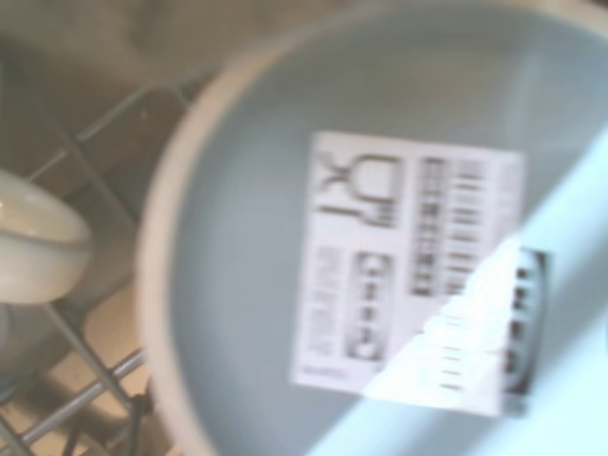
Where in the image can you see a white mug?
(381,246)

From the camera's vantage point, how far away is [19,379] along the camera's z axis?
6.93 inches

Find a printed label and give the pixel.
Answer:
[418,276]

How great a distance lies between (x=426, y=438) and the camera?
0.070m
